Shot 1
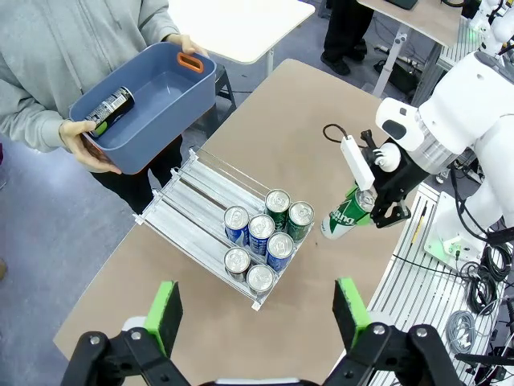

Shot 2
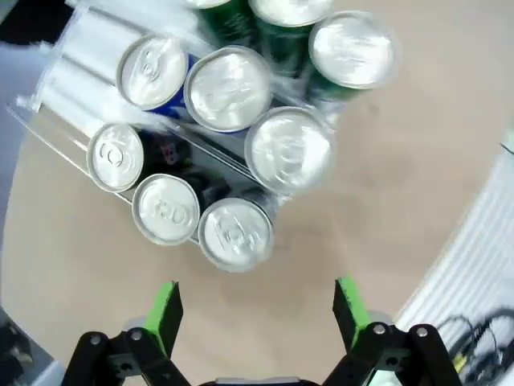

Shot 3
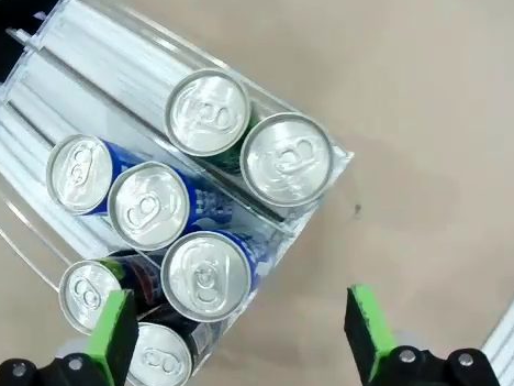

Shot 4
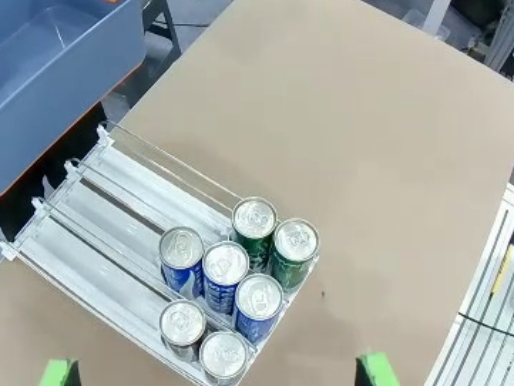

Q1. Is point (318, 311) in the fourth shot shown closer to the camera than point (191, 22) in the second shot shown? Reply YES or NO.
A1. NO

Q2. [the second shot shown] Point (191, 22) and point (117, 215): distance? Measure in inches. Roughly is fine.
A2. 10 in

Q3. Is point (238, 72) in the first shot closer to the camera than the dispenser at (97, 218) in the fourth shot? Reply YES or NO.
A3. NO

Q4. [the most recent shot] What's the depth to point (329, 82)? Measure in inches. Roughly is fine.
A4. 34 in

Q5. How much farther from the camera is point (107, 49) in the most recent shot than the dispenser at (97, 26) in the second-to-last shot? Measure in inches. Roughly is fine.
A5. 5 in

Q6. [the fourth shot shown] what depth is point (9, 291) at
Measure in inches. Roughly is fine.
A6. 26 in

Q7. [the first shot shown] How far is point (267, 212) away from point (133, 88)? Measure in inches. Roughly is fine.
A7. 17 in

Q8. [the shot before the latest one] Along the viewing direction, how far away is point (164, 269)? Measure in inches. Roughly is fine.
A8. 9 in

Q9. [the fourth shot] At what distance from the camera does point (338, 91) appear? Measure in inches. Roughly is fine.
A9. 34 in

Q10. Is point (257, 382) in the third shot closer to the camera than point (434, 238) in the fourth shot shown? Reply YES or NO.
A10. YES

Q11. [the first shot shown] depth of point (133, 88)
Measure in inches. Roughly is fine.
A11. 24 in

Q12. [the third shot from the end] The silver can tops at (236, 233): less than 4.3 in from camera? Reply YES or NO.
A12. NO

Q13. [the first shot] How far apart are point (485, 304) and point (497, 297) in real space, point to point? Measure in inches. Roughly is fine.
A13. 3 in

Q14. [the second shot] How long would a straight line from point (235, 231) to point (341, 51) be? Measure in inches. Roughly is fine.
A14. 5 in

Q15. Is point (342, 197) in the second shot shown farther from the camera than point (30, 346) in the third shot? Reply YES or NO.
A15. NO

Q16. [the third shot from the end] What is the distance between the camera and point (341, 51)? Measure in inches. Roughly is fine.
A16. 6 in

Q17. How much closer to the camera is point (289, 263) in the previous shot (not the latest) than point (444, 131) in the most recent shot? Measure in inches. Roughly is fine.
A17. 19 in

